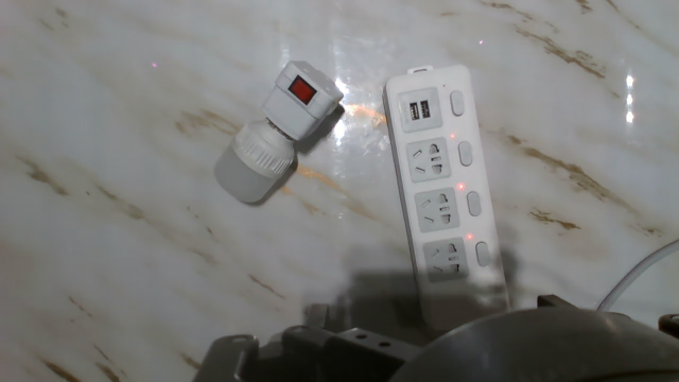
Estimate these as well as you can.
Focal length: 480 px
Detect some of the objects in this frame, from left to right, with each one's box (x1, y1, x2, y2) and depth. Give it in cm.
1. white plug socket adapter: [263, 62, 344, 140]; 35.3 cm
2. white power strip: [384, 65, 508, 330]; 39.5 cm

